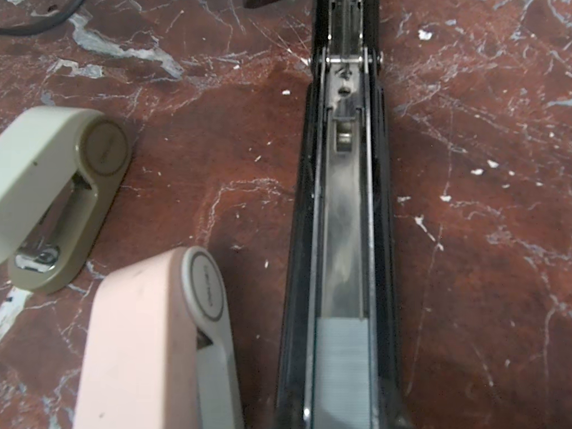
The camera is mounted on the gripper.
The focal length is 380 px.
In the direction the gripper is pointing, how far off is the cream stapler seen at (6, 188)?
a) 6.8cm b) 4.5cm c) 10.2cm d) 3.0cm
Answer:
b) 4.5cm
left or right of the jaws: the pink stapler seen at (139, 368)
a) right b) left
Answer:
b) left
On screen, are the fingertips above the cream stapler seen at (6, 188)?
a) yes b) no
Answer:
b) no
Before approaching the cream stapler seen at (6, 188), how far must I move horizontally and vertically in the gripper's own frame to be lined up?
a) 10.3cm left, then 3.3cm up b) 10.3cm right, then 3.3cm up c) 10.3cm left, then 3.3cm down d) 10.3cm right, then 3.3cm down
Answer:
a) 10.3cm left, then 3.3cm up
